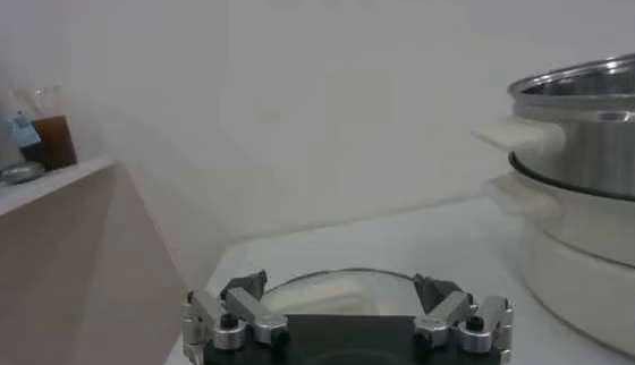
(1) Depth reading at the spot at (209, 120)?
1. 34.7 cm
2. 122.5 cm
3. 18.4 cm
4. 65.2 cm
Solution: 4
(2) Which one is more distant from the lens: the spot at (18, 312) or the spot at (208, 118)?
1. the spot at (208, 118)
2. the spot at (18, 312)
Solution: 2
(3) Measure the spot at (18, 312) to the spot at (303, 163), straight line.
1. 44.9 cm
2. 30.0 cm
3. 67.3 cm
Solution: 3
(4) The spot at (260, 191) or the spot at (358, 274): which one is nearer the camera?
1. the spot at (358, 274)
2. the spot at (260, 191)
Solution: 1
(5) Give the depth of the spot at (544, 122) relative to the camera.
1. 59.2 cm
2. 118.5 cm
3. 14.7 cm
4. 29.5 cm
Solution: 4
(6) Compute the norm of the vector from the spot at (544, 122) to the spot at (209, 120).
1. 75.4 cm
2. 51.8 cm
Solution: 2
